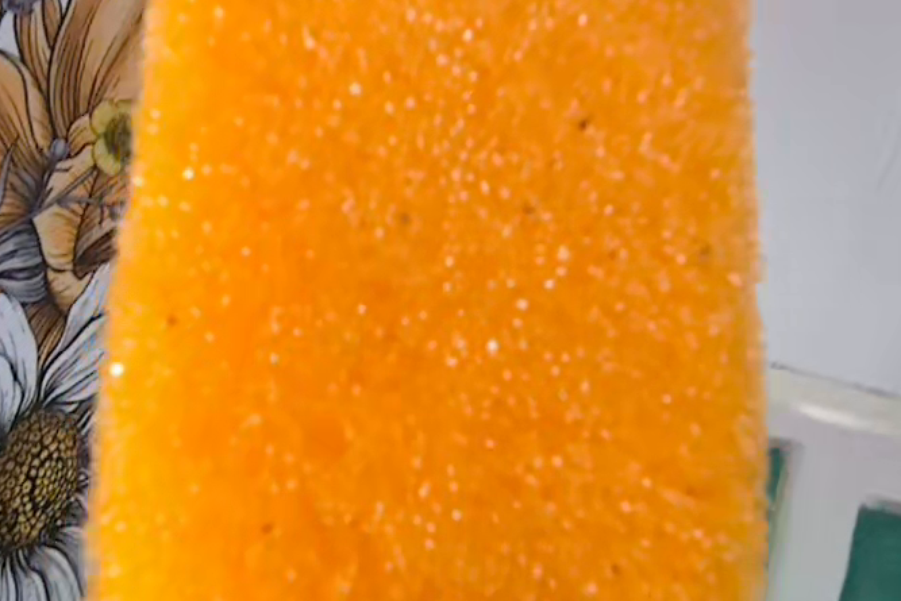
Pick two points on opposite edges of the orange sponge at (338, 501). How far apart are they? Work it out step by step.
True span ~ 5.9 cm
Edges: (95, 485), (764, 529)
Apparent span = sqrt((764 - 95)**2 + (529 - 485)**2) = 670 px
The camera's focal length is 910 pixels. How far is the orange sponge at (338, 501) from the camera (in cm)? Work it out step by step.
Distance = focal length * true span / apparent span = 910 * 5.9 / 670 = 8.0 cm
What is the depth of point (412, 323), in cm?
7.9
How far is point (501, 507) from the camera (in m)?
0.078
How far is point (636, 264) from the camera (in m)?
0.081
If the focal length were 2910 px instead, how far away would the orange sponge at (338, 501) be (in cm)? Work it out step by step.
Distance = focal length * true span / apparent span = 2910 * 5.9 / 670 = 25.6 cm
